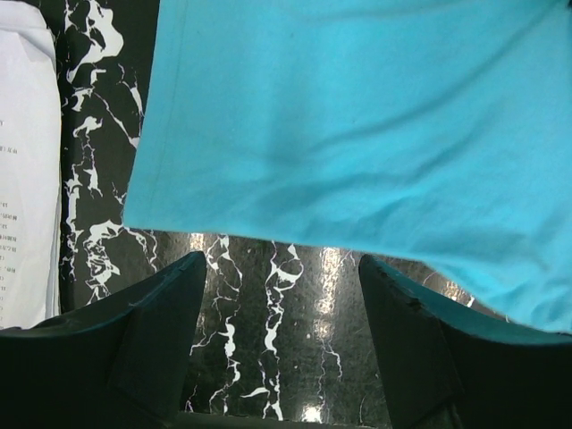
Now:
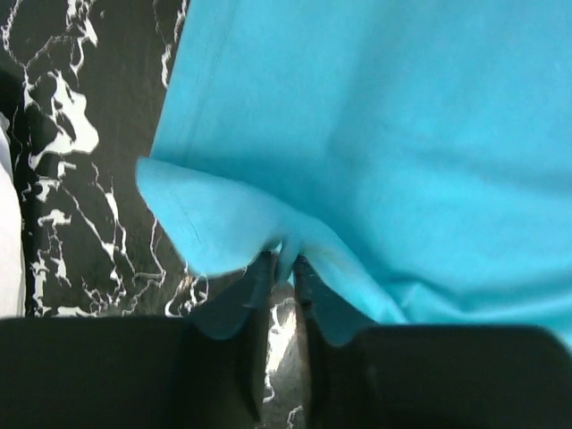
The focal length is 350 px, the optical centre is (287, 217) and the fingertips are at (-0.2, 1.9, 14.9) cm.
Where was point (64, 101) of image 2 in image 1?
[96, 17]
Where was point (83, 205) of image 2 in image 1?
[112, 105]
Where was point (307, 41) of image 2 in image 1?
out of view
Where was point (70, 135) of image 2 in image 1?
[100, 44]
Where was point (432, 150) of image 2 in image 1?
out of view
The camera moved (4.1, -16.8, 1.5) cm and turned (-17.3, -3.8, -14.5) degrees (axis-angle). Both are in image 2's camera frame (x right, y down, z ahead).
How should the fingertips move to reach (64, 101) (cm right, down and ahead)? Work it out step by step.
Match in image 1: (96, 17)
Lens distortion: small
Corrected for the turn = (96, 17) rotated by (17.3, 3.8, 14.5) degrees = (159, -203)
Disparity in y = -203 − 101 = -304 px
Pixels from centre = -203 − 217 = -420 px
Depth = (focal length × move down − pixels from centre × move ahead) / disparity = (350 × (-16.8) − (-420) × 1.5) / (-304) = (-5880 − (-630)) / (-304) = -5250 / (-304) = 17.3 cm
Right of the camera ≈ -11.2 cm
Down from the camera ≈ -5.8 cm
Offset = (right, down, depth) − fingertips = (-11.2, -5.8, 17.3) − (-0.2, 1.9, 14.9) = (-11.0, -7.7, 2.4) cm
Between the fingers? no
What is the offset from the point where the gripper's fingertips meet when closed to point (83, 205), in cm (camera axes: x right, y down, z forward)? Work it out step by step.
Match in image 1: (112, 105)
Lens distortion: small
Corrected for the turn = (112, 105) rotated by (17.3, 3.8, 14.5) degrees = (164, -69)
Disparity in y = -69 − 205 = -274 px
Pixels from centre = -69 − 217 = -286 px
Depth = (focal length × move down − pixels from centre × move ahead) / disparity = (350 × (-16.8) − (-286) × 1.5) / (-274) = (-5880 − (-429)) / (-274) = -5451 / (-274) = 19.9 cm
Right of the camera = (x − centre x) × depth / focal length = (83 − 287) × 19.9 / 350 = -11.6 cm
Down from the camera = (y − centre y) × depth / focal length = (205 − 217) × 19.9 / 350 = -0.7 cm
Offset = (right, down, depth) − fingertips = (-11.6, -0.7, 19.9) − (-0.2, 1.9, 14.9) = (-11.4, -2.6, 5.0) cm
Between the fingers? no
